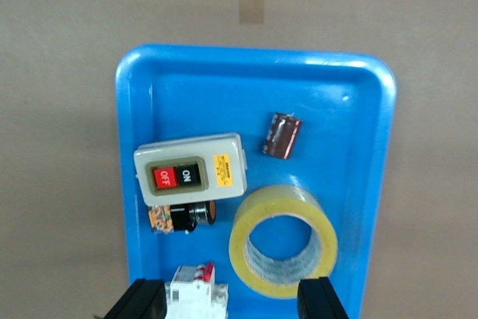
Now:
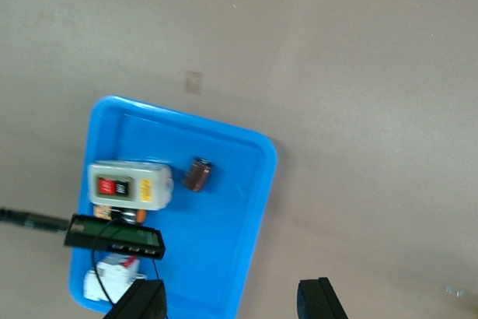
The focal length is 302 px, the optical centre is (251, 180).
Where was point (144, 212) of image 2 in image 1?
[215, 205]
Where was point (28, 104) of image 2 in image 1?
[17, 91]
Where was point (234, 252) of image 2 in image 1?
[341, 229]
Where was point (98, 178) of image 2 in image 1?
[151, 169]
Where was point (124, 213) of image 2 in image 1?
[193, 211]
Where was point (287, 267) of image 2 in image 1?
[412, 232]
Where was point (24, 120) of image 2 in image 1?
[18, 116]
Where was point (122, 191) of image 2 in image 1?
[189, 178]
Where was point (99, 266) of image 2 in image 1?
[171, 287]
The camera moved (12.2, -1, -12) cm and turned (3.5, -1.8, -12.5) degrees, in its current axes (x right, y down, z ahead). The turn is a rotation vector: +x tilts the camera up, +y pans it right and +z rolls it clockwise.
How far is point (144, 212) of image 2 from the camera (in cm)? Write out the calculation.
In image 1: (215, 205)
Lens distortion: small
With the camera's turn undone = (215, 205) rotated by (-3.5, 1.8, 12.5) degrees = (218, 216)
Shift in x = 218 - 144 = 74 px
Pixels from centre = 218 - 251 = -33 px
Depth = (focal length * move right - pixels from centre * move ahead) / shift = (302 * 12.2 - (-33) * (-12)) / 74 = (3684.4 - 396) / 74 = 3288.4 / 74 = 44.4 cm
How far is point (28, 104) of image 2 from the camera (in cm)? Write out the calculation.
In image 1: (17, 91)
Lens distortion: small
With the camera's turn undone = (17, 91) rotated by (-3.5, 1.8, 12.5) degrees = (58, 67)
Shift in y = 67 - 104 = -37 px
Pixels from centre = 67 - 180 = -113 px
Depth = (focal length * move down - pixels from centre * move ahead) / shift = (302 * (-1) - (-113) * (-12)) / (-37) = (-302 - 1356) / (-37) = -1658 / (-37) = 44.8 cm
